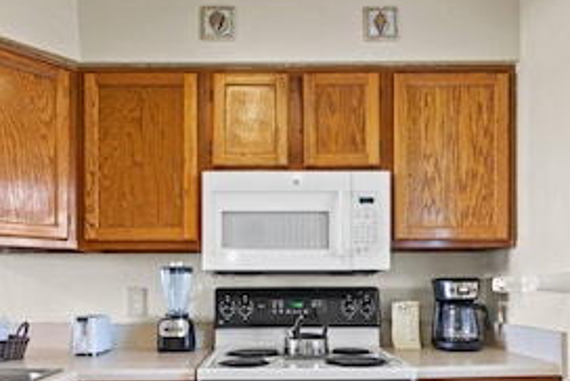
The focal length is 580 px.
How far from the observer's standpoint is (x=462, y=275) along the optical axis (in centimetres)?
272

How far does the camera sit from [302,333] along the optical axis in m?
2.48

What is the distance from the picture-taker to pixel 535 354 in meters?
2.21

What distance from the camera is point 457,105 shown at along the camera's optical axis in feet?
8.44

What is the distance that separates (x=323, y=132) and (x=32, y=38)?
47.9 inches

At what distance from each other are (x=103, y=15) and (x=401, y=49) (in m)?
1.25

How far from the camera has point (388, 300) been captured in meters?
2.68

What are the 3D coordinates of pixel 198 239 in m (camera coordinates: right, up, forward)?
(-0.37, -0.22, 2.45)

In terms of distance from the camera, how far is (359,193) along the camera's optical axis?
2438 mm

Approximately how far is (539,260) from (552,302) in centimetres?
20

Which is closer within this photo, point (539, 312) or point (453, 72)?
point (539, 312)

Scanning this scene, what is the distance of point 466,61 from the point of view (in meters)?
2.58

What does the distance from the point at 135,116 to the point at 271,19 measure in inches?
27.4

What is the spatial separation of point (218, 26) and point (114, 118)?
0.58 metres

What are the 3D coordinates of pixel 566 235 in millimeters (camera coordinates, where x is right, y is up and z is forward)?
(976, -167, 2058)

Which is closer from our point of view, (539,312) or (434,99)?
(539,312)

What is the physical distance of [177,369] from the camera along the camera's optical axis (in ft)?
6.58

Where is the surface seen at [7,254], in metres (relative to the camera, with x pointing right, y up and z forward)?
(-1.28, -0.30, 2.63)

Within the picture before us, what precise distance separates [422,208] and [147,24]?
1382 millimetres

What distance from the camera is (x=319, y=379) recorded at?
1959 mm
